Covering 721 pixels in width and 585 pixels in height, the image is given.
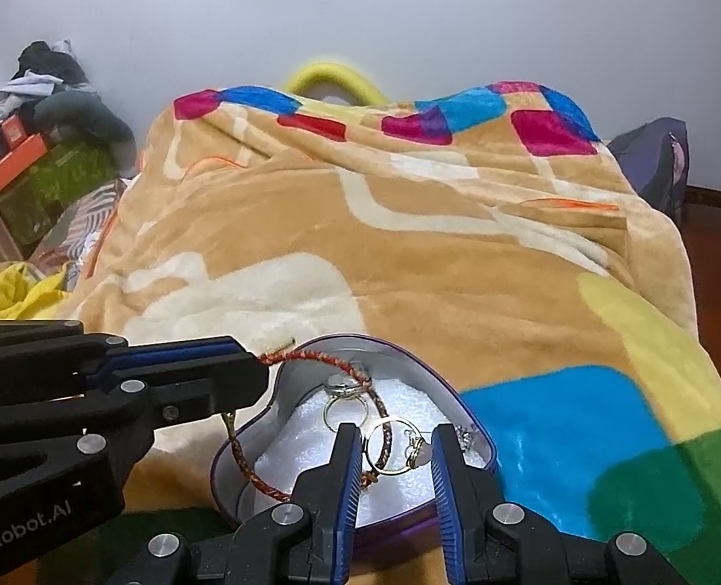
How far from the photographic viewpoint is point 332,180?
0.321m

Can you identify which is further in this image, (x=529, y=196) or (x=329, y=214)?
(x=529, y=196)

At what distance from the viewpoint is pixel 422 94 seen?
1244 millimetres

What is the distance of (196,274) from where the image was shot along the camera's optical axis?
0.284 meters

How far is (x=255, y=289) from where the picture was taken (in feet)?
0.861

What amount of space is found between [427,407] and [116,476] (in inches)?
4.69

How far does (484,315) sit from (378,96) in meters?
1.250

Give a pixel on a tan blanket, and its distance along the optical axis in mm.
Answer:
(436,246), 262 mm

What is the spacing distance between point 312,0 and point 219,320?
1.274 meters

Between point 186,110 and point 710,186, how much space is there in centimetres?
179.6

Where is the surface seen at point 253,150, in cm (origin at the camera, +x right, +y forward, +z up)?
(-15.4, 54.5, 20.7)

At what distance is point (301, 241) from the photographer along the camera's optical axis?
0.276 meters

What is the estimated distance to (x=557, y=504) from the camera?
12.6cm

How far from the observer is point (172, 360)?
0.388 feet

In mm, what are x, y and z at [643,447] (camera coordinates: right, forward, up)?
(124, 135, -65)

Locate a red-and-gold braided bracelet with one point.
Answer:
(336, 363)

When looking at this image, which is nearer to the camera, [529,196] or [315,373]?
[315,373]

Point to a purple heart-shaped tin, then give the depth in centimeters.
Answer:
[471,421], 13.5 centimeters

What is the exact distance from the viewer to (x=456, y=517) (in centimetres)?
7.2

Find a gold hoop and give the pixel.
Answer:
[395, 448]

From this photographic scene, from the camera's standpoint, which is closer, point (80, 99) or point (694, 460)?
point (694, 460)
